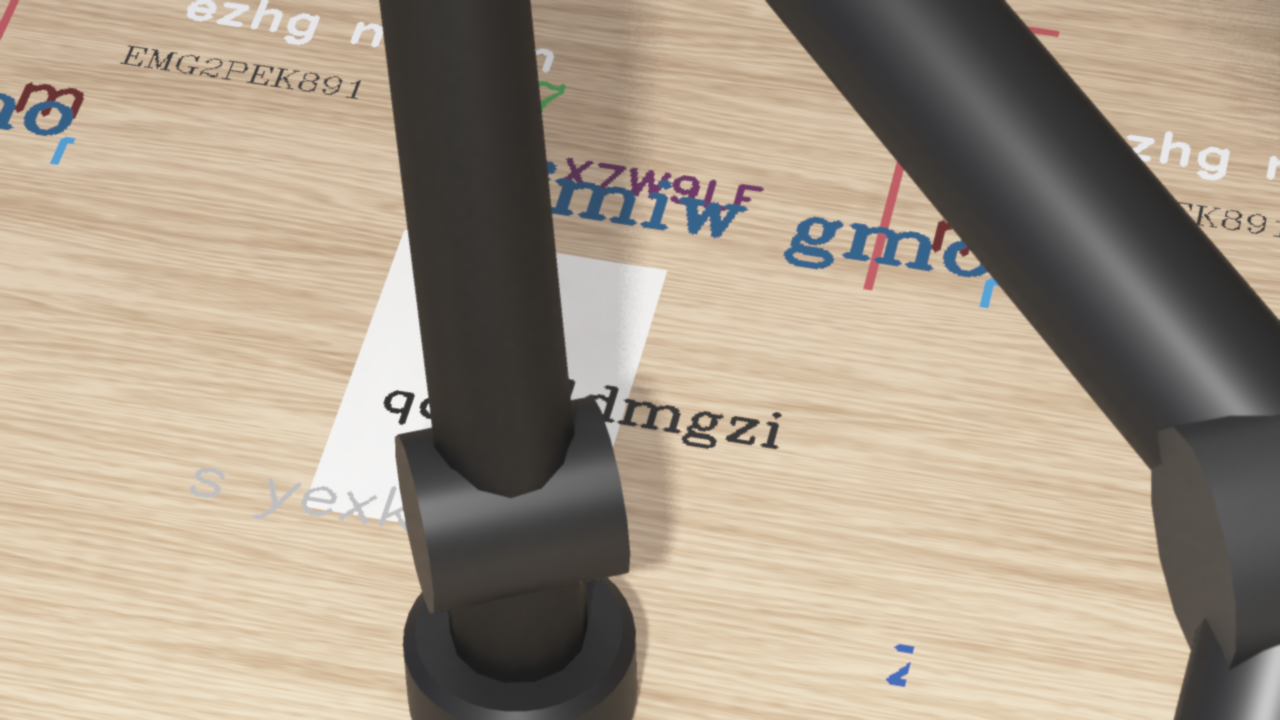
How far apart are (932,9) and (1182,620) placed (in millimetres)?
146

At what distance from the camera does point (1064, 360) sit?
3.097 ft

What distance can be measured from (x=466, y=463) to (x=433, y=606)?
1.81 inches

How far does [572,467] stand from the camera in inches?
49.56

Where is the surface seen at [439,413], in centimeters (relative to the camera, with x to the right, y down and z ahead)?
(-5.7, 1.5, 124.8)

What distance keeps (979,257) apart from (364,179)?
1.876 ft

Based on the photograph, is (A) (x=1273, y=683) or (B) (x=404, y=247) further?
(B) (x=404, y=247)

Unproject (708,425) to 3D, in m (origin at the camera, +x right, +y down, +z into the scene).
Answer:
(0.022, 0.021, 1.425)

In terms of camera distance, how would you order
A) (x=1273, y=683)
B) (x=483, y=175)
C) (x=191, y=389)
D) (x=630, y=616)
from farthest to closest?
(x=191, y=389) → (x=630, y=616) → (x=483, y=175) → (x=1273, y=683)

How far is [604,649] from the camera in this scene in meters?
1.319

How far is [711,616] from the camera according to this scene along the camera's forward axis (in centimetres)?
137.2

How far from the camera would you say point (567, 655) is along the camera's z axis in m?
1.312

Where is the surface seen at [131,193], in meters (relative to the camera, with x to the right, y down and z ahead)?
(-0.175, -0.057, 1.501)

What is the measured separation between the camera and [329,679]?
135.7 cm

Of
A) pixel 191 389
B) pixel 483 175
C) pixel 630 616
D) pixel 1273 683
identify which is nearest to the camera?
pixel 1273 683

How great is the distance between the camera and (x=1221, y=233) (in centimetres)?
148.0

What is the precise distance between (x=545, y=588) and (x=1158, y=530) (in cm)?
36.8

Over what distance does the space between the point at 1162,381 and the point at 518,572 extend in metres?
0.378

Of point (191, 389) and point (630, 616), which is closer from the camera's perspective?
point (630, 616)

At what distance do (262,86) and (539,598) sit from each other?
318mm

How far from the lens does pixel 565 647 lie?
130.8cm

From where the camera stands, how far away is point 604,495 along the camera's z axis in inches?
49.56

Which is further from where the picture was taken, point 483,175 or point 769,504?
point 769,504
